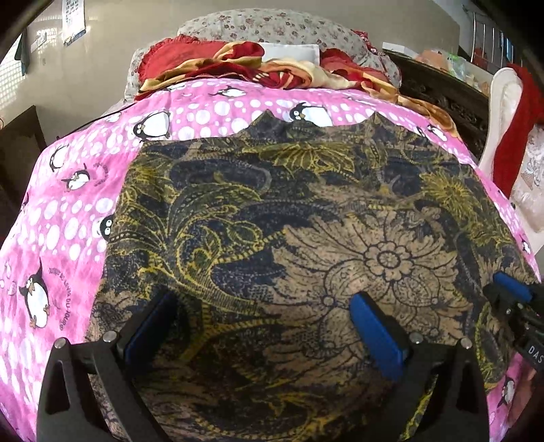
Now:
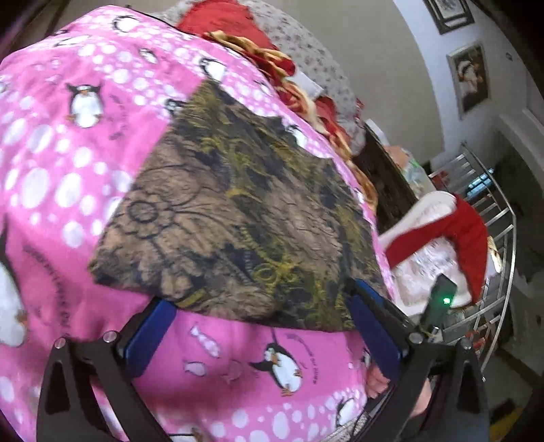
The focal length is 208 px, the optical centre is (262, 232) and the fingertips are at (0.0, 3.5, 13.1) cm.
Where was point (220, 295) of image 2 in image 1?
out of view
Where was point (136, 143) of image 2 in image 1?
[82, 315]
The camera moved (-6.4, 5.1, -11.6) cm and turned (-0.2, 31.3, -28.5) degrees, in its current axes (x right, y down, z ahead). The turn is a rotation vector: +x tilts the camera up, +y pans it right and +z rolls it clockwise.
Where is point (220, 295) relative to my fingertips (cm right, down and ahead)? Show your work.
Same point in image 1: out of view, so can't triangulate
Depth ≈ 11.8 cm
Right of the camera ≈ -2.5 cm
Down from the camera ≈ 3.8 cm
Offset = (right, down, depth) - fingertips = (-2.5, 3.8, 11.8) - (0.0, 3.5, 13.1) = (-2.5, 0.3, -1.3) cm
Is that point where the fingertips would close? maybe
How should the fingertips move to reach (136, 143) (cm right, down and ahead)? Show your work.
Same point in image 1: (82, 315)
Lens distortion: too large to triangulate
Depth ≈ 12.6 cm
Right of the camera ≈ -9.6 cm
Down from the camera ≈ -6.7 cm
Offset = (right, down, depth) - fingertips = (-9.6, -6.7, 12.6) - (0.0, 3.5, 13.1) = (-9.6, -10.2, -0.5) cm
Is that point where the fingertips would close? no
